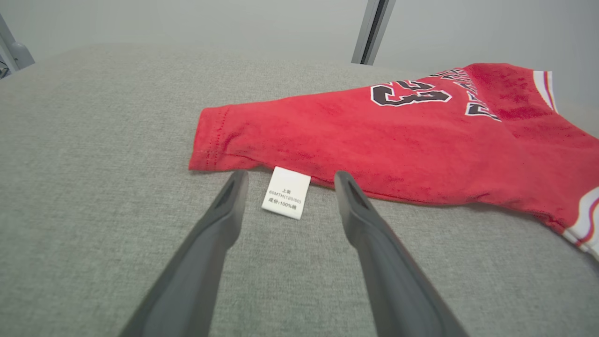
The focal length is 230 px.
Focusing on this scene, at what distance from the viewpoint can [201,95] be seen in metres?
0.24

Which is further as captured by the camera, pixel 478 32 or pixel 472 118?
pixel 478 32

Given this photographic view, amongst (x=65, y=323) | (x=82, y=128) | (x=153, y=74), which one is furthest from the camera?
(x=153, y=74)

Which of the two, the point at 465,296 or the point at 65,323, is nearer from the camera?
the point at 65,323

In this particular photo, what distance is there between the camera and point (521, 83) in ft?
0.87

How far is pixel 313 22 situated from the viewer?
61.3 cm

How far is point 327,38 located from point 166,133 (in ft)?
1.92

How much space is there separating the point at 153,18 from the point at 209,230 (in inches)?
29.84

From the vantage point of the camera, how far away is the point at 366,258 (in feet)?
0.23

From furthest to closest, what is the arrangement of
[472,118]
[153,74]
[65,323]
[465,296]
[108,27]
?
[108,27], [153,74], [472,118], [465,296], [65,323]

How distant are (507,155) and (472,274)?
10.9 cm

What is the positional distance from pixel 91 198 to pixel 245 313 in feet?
0.40

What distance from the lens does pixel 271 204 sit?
0.15 meters

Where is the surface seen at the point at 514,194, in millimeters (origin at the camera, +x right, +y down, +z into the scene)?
(157, 25, 163)

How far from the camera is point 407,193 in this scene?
0.16 m

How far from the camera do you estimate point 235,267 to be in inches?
4.91

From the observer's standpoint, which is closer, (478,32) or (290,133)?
(290,133)

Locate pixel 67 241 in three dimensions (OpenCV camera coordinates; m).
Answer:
(-0.129, 0.045, 0.122)

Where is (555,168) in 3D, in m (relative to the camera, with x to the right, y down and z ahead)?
(0.229, 0.007, 0.196)

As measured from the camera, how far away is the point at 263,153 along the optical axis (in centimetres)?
16.4

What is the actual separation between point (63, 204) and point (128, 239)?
0.05 meters

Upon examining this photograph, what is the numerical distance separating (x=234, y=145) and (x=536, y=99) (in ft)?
1.07

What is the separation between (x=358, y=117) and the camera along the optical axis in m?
0.20
